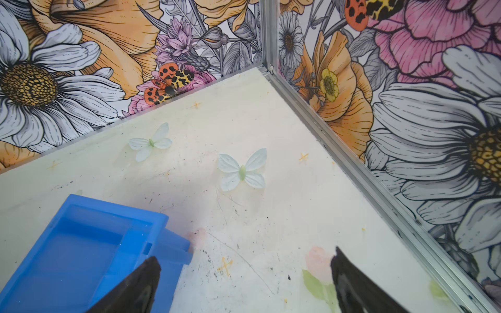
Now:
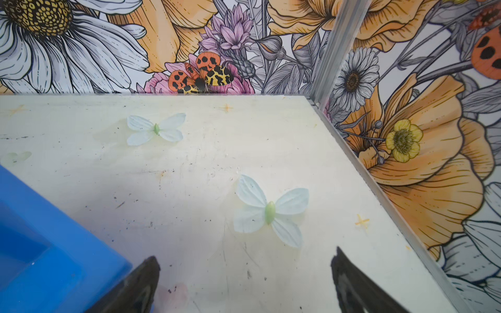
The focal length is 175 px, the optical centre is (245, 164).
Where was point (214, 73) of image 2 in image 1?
[177, 78]
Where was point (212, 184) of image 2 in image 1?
[201, 168]
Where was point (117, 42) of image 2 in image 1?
[95, 87]
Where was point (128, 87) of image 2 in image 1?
[117, 116]
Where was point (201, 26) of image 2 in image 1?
[152, 47]
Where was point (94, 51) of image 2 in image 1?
[82, 100]
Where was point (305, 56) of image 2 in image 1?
[246, 31]
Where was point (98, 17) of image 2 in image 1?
[74, 75]
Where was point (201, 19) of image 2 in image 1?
[149, 41]
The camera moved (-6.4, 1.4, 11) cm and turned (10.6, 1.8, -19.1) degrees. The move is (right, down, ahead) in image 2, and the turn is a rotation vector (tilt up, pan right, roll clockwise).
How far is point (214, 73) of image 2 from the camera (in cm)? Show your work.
In image 1: (177, 78)
Lens distortion: small, but non-square pixels can throw off triangulation
Depth by eye: about 41.9 cm
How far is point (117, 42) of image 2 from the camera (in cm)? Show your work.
In image 1: (95, 87)
Lens distortion: small, but non-square pixels can throw off triangulation
Depth by eye: about 34.7 cm
